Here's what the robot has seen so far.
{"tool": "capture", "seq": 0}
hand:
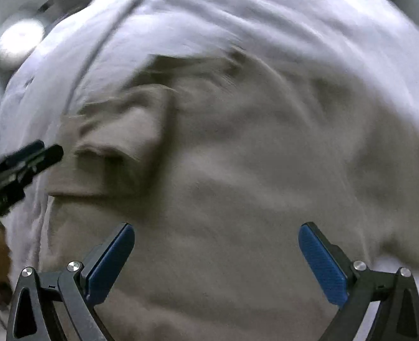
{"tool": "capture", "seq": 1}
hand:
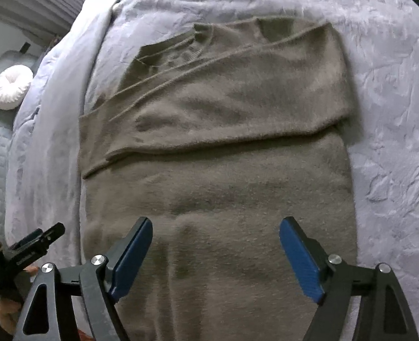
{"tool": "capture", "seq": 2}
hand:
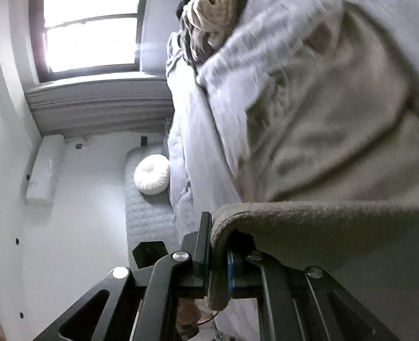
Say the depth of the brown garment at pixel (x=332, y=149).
23.1 centimeters

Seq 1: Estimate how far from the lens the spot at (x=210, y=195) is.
21.1 centimeters

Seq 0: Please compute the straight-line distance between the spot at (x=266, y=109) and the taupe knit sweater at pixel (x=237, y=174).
7.6 centimeters

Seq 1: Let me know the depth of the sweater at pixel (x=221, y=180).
21.0 centimeters

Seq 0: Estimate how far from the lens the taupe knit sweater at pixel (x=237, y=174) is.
17.9 centimeters

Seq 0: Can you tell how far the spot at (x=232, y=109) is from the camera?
20.1 centimeters

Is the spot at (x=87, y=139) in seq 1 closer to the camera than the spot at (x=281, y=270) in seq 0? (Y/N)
N

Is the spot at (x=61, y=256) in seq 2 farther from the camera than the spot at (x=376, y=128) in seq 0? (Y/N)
Y

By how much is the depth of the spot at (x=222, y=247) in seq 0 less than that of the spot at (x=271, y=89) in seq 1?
4.5 centimeters

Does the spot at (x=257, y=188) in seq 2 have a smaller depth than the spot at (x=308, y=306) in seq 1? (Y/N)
N

